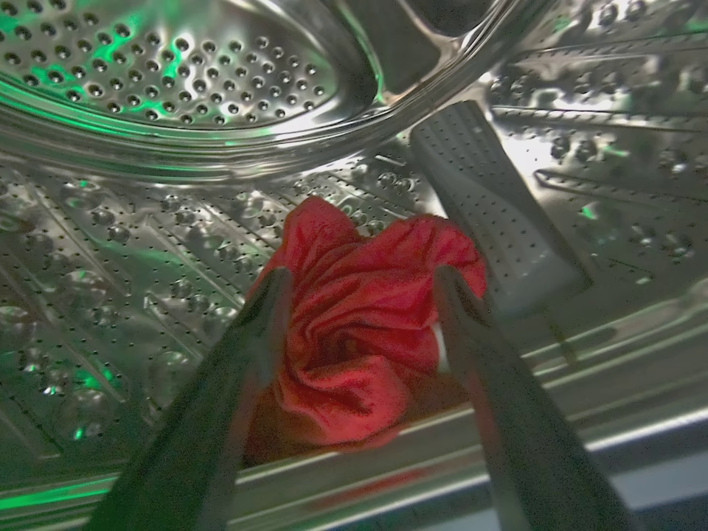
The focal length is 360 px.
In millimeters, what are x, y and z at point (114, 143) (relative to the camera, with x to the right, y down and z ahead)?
(-187, -95, 284)

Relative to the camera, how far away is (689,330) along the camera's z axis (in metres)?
0.123

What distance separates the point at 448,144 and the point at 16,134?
12.22 inches

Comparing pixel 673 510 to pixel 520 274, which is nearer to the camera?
pixel 673 510

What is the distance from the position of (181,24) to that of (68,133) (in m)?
0.116

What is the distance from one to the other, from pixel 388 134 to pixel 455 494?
28.5 cm

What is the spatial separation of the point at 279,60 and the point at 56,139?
0.178m

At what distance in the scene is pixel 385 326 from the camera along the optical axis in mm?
164

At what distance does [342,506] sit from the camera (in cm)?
13.2

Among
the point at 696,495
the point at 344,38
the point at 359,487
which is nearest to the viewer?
the point at 696,495

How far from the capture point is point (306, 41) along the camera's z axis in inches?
11.50

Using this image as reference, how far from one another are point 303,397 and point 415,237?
10.3 cm

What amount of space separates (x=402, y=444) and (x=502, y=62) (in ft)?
0.984

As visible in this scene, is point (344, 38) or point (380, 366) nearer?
point (380, 366)

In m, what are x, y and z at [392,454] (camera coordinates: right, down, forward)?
(0.015, 0.073, 0.140)

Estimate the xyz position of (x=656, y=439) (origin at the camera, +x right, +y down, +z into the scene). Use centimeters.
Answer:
(9.4, 5.5, 10.7)

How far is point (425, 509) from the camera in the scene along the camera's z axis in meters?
0.128

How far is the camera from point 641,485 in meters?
0.106

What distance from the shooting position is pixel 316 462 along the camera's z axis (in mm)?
142

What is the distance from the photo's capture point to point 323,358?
0.536 feet

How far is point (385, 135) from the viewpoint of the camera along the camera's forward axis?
0.330 metres

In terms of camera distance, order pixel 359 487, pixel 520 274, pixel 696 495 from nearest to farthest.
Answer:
1. pixel 696 495
2. pixel 359 487
3. pixel 520 274
